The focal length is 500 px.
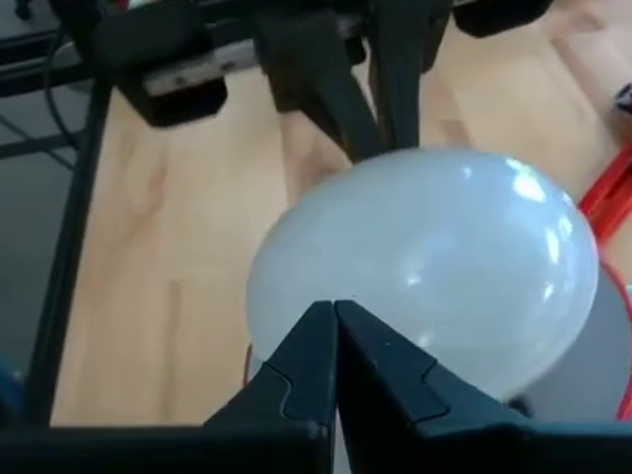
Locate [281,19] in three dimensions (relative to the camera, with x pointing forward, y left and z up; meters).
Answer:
(0.185, 0.013, 0.079)

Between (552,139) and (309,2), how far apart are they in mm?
249

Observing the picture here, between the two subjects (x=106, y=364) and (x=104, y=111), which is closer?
(x=106, y=364)

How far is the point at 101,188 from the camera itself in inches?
15.77

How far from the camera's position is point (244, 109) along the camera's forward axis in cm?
43.2

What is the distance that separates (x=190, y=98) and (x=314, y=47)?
0.06 meters

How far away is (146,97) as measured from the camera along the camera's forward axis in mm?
202

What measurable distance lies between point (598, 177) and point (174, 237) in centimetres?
29.5

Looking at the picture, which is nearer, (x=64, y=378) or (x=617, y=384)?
(x=617, y=384)

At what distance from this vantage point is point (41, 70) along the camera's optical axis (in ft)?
1.56

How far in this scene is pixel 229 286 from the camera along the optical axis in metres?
0.33

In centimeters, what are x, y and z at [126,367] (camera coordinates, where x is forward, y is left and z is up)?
(31.1, 11.8, -8.1)

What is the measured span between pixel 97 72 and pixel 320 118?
1.168ft

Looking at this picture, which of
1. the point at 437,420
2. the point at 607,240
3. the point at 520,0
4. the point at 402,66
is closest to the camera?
the point at 437,420

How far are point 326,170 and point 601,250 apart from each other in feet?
0.62

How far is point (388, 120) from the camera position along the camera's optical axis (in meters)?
0.19

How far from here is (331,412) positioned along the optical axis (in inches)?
2.51

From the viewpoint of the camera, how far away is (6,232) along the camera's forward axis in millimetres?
1404

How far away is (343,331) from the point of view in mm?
90

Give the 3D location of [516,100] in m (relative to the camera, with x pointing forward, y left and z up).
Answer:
(0.395, -0.154, 0.105)

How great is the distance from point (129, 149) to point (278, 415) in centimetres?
40.2

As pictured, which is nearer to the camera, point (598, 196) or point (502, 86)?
point (598, 196)

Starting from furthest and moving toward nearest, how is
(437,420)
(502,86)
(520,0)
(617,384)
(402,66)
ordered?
1. (502,86)
2. (520,0)
3. (402,66)
4. (617,384)
5. (437,420)
